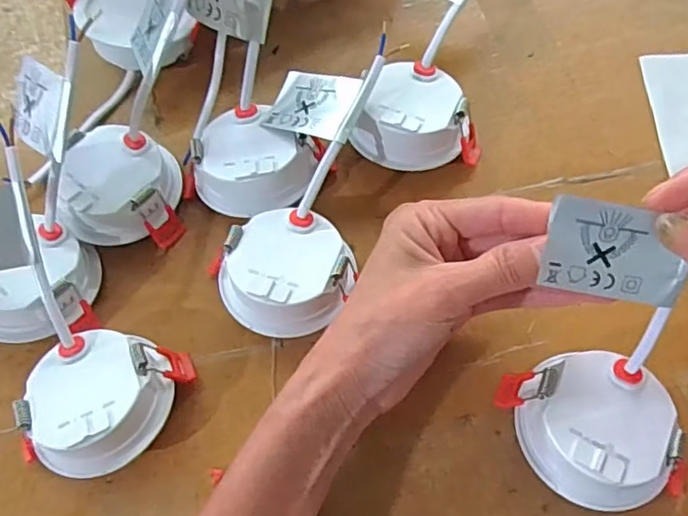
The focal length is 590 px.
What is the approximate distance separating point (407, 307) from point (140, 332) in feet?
0.501

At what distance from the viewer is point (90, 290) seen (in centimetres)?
32.2

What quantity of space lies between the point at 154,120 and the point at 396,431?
0.237 m

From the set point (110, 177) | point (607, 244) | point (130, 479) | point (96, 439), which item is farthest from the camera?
point (110, 177)

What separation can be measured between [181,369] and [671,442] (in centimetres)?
23.2

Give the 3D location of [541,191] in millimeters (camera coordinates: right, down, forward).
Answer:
(113, -38, 341)

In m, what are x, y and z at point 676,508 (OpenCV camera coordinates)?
(0.153, 0.115, 0.272)

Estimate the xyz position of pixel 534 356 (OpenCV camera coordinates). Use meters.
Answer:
(0.098, 0.050, 0.305)

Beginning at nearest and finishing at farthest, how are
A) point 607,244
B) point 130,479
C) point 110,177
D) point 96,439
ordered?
point 607,244 < point 96,439 < point 130,479 < point 110,177

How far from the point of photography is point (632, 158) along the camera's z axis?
13.52 inches

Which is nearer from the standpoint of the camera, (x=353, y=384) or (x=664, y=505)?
(x=353, y=384)

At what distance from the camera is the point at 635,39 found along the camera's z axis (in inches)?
14.80

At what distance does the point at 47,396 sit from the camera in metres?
0.282

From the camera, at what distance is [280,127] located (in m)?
0.329

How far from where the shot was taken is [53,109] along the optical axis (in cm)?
28.9

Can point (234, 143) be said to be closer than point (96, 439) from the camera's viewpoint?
No

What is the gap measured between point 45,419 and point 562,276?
0.791 feet

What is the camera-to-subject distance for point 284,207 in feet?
1.042

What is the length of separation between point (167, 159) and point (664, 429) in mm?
291

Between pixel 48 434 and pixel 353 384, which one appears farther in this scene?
pixel 48 434

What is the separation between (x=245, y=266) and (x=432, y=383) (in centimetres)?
11.2

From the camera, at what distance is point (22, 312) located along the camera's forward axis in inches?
11.68

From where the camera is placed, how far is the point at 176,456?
0.295 m
